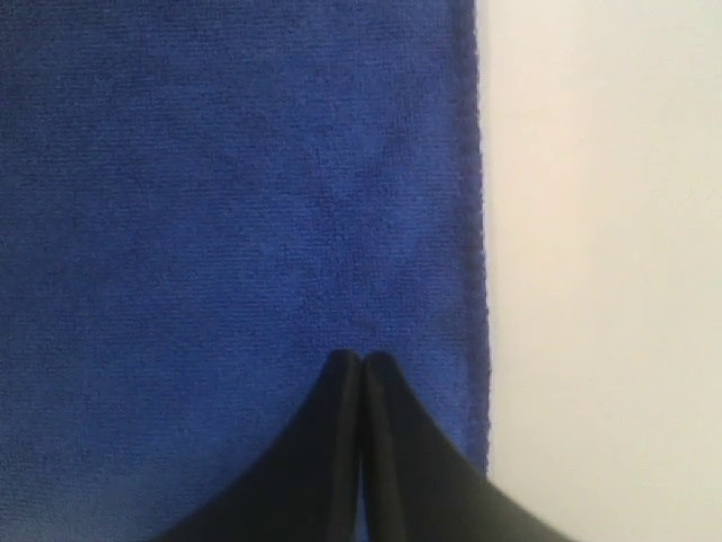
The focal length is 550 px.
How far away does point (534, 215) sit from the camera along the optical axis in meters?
0.142

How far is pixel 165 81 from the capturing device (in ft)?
0.456

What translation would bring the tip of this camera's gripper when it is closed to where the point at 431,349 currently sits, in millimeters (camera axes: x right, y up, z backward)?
(18, 7, -14)

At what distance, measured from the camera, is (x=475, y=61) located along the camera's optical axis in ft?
0.455

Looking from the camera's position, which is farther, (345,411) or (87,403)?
(87,403)

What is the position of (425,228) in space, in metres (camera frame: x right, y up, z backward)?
(0.016, 0.004, -0.135)

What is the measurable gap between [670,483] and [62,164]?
174 millimetres

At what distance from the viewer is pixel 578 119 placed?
141 millimetres

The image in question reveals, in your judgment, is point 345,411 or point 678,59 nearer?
point 345,411

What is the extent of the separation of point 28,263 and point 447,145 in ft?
0.357

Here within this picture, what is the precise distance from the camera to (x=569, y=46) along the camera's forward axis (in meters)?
0.140

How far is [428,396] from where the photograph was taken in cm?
13.5

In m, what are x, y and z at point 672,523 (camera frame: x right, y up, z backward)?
(0.082, -0.072, -0.147)

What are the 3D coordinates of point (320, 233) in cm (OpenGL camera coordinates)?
(-0.9, 0.3, -13.5)

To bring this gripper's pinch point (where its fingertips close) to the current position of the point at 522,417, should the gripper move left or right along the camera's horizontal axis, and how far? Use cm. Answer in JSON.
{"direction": "right", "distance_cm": 4.2}

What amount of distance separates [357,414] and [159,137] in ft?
0.275

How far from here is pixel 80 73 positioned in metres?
0.139

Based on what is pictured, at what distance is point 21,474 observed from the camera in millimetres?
142

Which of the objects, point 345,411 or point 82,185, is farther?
point 82,185

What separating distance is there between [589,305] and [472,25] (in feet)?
0.252

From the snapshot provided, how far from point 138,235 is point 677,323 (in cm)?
13.9

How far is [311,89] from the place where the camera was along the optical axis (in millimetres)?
138

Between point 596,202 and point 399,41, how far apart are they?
0.064 meters

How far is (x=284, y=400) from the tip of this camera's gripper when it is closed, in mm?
25

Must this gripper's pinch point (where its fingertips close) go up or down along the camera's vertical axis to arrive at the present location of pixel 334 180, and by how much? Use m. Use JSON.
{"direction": "up", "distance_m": 0.048}
